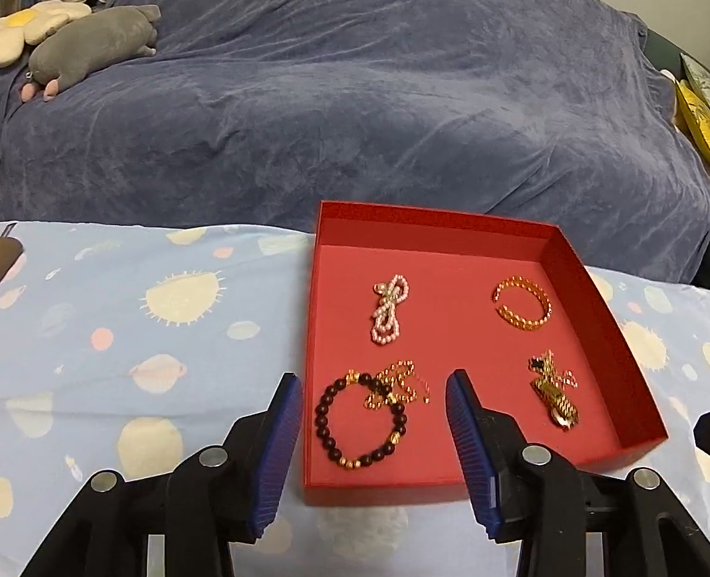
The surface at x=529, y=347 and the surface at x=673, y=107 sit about 143.4 cm from each other.
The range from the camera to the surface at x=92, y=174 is 70.0 cm.
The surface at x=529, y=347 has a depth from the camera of 29.6 cm.
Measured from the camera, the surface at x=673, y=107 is 95.1 cm away.
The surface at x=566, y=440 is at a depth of 23.3 cm.
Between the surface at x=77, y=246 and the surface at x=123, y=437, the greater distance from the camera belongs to the surface at x=77, y=246.
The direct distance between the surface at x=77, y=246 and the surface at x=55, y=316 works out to 9.9 cm.
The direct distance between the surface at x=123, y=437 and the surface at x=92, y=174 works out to 76.2 cm.
